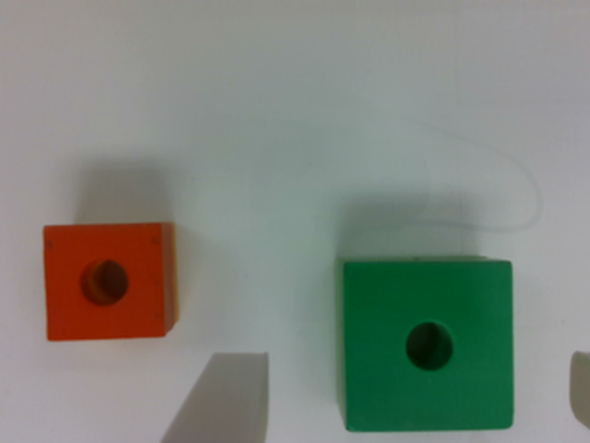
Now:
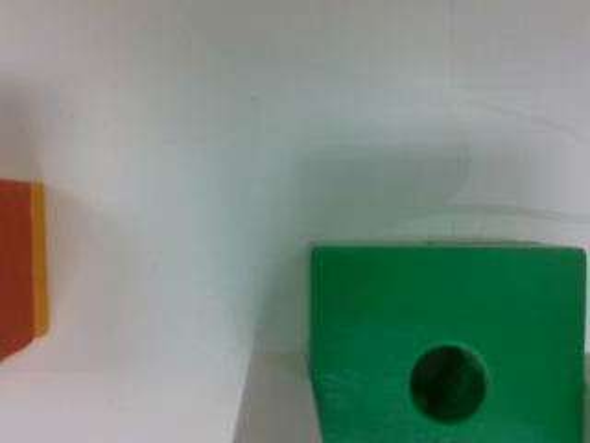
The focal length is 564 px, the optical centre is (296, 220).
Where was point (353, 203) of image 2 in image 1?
[368, 236]
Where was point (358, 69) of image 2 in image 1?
[370, 150]
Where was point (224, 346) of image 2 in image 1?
[287, 329]
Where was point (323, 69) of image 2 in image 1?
[348, 151]
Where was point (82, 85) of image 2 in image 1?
[197, 165]
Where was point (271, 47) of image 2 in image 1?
[315, 138]
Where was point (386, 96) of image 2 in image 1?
[388, 167]
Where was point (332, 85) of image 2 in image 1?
[354, 161]
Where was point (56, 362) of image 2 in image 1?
[182, 340]
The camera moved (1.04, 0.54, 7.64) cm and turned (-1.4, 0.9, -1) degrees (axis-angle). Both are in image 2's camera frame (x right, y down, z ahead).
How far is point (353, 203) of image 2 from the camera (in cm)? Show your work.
Match in image 1: (368, 236)
Lens distortion: small
With the camera's turn undone = (368, 236) rotated by (1.4, -0.9, 1) degrees = (359, 223)
Disparity in y = 223 - 203 = 20 px
Pixels from centre = 223 - 220 = 3 px
Depth = (focal length * move down - pixels from centre * move ahead) / disparity = (564 * 0.54 - 3 * 7.64) / 20 = (304.56 - 22.92) / 20 = 281.64 / 20 = 14.1 cm
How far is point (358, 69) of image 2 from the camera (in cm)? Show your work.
Match in image 1: (370, 150)
Lens distortion: small
With the camera's turn undone = (370, 150) rotated by (1.4, -0.9, 1) degrees = (363, 137)
Disparity in y = 137 - 69 = 68 px
Pixels from centre = 137 - 220 = -83 px
Depth = (focal length * move down - pixels from centre * move ahead) / disparity = (564 * 0.54 - (-83) * 7.64) / 68 = (304.56 - (-634.12)) / 68 = 938.68 / 68 = 13.8 cm
